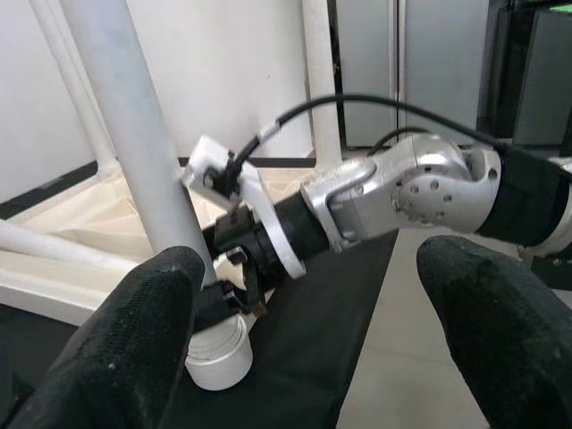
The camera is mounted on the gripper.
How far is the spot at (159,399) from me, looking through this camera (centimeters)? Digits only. 6.8
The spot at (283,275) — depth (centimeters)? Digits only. 27.0
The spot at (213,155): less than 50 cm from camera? Yes.
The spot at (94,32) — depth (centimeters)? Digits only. 19.2
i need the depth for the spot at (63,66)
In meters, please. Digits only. 0.627
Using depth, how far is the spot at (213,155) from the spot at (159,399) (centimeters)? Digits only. 18.0
